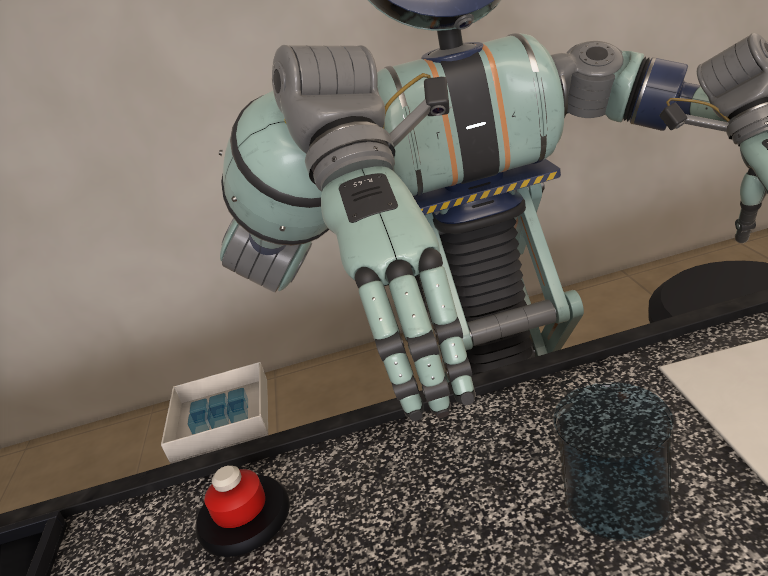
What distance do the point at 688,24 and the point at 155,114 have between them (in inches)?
77.07

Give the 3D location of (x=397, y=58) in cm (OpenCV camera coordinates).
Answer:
(4.7, -80.5, 222.6)

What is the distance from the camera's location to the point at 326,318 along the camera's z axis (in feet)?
8.599

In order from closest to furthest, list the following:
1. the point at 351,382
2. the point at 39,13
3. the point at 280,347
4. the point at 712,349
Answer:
the point at 712,349
the point at 39,13
the point at 351,382
the point at 280,347

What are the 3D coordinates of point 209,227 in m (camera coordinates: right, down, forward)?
(-0.651, -0.226, 2.368)

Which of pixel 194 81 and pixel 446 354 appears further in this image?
pixel 194 81

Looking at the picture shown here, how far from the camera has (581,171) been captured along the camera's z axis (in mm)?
2538

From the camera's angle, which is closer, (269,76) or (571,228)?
(269,76)

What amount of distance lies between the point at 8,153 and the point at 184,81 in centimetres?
64.0

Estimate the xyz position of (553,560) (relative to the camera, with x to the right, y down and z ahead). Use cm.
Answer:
(17.3, 27.8, 64.8)

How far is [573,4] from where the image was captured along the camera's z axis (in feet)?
7.389

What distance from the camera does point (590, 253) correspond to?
2.711 meters

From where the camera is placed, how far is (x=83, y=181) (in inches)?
87.32

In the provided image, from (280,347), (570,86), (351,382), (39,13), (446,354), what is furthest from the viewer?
(280,347)

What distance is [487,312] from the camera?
1240mm

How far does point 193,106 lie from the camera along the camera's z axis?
217.5 centimetres

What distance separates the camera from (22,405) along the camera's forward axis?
2548 millimetres

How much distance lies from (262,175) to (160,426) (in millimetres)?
2226

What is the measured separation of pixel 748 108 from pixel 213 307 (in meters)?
2.114

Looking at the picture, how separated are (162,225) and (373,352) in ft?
3.167

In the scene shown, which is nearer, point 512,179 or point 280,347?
point 512,179

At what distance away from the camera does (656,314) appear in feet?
5.201

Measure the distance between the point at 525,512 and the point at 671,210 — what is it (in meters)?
2.321
